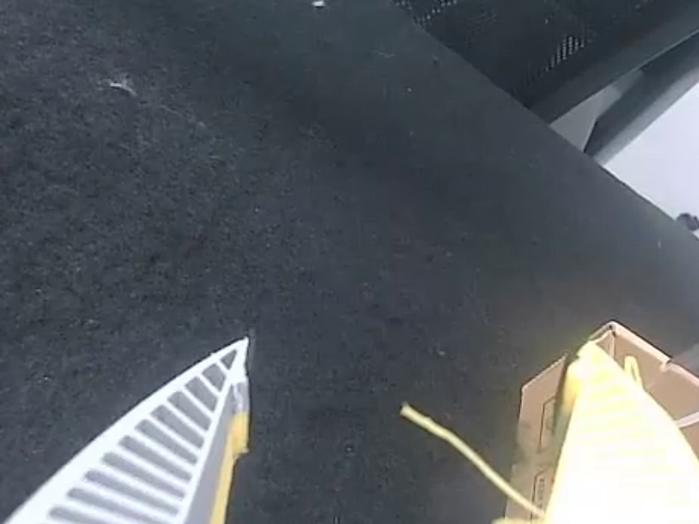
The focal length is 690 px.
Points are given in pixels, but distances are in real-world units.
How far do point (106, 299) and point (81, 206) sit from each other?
1.42 inches

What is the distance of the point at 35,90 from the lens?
0.247 m

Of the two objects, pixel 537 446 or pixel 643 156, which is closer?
pixel 537 446

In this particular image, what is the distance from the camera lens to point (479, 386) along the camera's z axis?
0.272 m

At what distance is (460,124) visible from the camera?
374mm

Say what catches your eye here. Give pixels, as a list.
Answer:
- cardboard box (549,412)

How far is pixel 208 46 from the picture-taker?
12.13 inches

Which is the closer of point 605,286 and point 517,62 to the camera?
point 605,286

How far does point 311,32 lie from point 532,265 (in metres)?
0.163

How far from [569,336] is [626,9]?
0.751ft

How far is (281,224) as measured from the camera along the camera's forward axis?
0.882 feet

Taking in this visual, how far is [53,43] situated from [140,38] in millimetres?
38

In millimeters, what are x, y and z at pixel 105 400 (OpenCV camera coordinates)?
(-70, 40, 197)

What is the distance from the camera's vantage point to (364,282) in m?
0.273

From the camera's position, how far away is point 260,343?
23.4 centimetres

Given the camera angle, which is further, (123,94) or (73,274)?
(123,94)

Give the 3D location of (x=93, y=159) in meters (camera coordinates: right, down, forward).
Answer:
(-0.091, -0.036, 0.242)

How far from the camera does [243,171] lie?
27.5 cm
